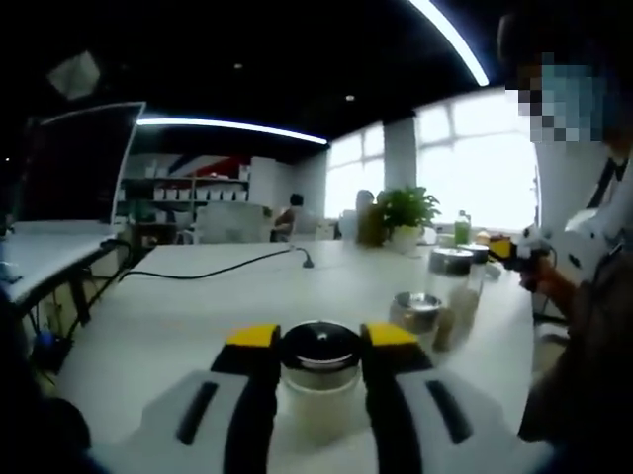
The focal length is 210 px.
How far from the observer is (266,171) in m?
5.269

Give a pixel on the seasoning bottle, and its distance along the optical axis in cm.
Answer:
(318, 380), 8.2 cm

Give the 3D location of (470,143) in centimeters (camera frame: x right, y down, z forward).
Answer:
(186.9, -114.4, 192.0)

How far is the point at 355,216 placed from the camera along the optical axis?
1346mm

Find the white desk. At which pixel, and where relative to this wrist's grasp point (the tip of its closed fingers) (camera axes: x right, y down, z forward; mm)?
[198,306], offset (-204, 71, 162)

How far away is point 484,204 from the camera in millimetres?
1858

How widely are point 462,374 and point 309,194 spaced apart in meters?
5.297

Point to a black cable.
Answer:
[213, 272]

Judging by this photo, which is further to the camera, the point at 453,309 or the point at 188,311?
the point at 188,311

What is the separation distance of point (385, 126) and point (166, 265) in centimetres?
361.8

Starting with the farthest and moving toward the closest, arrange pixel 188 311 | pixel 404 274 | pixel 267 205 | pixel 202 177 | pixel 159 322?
pixel 267 205 → pixel 202 177 → pixel 404 274 → pixel 188 311 → pixel 159 322

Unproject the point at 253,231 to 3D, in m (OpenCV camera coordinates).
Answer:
(-0.504, -0.021, 1.471)

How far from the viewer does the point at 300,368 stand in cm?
8.4

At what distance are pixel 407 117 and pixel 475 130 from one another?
46.24 inches

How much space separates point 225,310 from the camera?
29.1 centimetres

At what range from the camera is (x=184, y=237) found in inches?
92.21

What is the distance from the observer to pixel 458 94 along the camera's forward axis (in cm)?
186.0

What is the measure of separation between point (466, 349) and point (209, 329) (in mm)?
338

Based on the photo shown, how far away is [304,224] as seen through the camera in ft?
9.276

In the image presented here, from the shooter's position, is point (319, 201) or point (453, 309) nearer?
point (453, 309)
